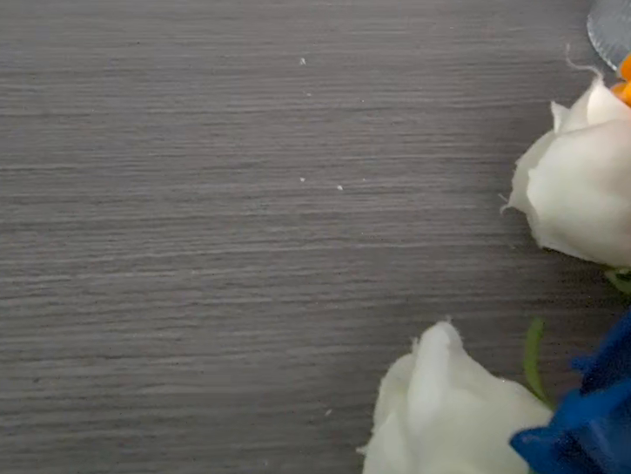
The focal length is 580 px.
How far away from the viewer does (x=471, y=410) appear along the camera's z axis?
14.4 centimetres

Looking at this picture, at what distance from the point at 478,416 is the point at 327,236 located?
9.0cm

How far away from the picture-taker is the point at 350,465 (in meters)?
0.172

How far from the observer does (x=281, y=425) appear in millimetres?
176

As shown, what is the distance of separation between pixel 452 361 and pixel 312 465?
0.051m

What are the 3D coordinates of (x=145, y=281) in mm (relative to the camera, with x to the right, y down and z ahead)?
(-59, 14, 200)

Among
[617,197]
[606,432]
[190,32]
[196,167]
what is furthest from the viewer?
[190,32]

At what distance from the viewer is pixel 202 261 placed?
0.206 meters

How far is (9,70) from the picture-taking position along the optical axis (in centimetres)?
25.9

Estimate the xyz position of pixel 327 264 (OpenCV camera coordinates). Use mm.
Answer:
(4, 8, 209)

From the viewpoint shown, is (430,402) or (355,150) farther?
(355,150)

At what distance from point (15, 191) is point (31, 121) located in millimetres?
37

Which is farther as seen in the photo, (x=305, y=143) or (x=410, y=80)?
(x=410, y=80)

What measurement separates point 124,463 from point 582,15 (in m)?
0.293

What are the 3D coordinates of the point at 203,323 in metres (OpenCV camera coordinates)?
(-0.037, 0.026, 0.192)

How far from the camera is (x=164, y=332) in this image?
190 millimetres

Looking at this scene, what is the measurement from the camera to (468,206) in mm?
228

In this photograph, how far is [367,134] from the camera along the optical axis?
0.247 meters

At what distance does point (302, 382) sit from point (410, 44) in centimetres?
17.3

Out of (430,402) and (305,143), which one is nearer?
(430,402)

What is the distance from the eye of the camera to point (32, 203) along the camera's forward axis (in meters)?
0.215

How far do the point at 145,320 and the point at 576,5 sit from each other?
0.268 metres

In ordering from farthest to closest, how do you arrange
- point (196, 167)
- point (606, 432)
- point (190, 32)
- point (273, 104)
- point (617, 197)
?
point (190, 32)
point (273, 104)
point (196, 167)
point (617, 197)
point (606, 432)
